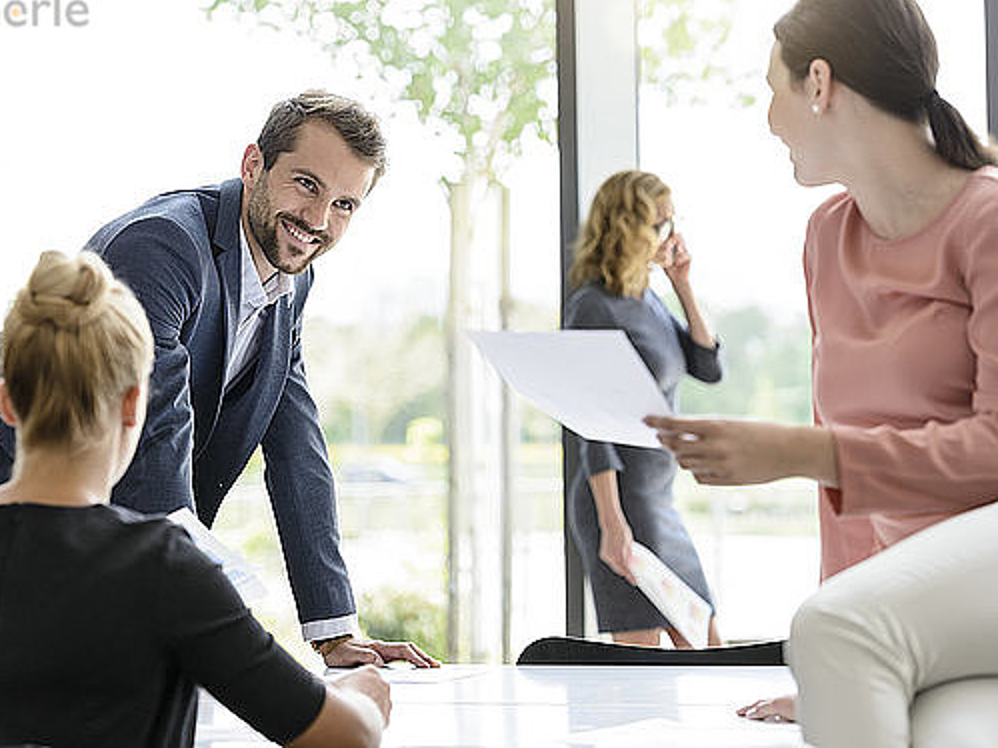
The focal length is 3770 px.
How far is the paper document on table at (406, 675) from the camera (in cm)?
433.4
